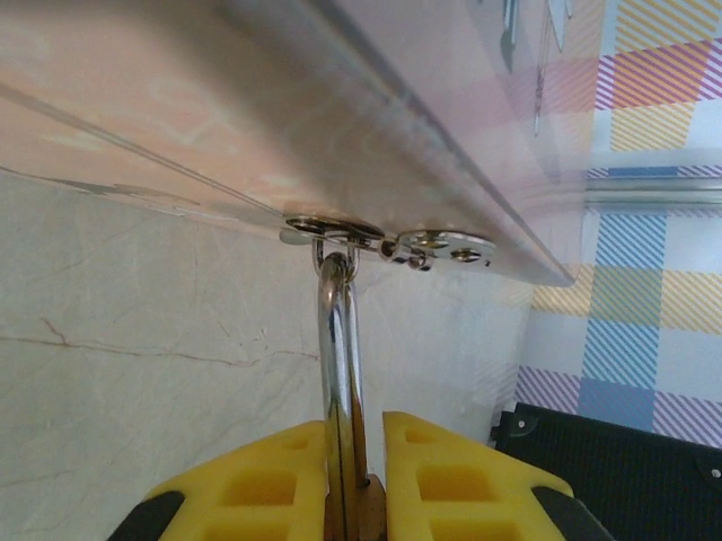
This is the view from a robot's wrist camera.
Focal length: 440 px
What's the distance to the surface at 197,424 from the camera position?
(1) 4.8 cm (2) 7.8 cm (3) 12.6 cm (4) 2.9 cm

3

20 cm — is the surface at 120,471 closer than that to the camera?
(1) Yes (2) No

1

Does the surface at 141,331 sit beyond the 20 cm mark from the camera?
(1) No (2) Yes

1

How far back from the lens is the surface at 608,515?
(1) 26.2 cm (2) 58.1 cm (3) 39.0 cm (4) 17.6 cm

3

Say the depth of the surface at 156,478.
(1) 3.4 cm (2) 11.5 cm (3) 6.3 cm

2

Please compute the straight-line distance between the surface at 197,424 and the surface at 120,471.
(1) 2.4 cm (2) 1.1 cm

1

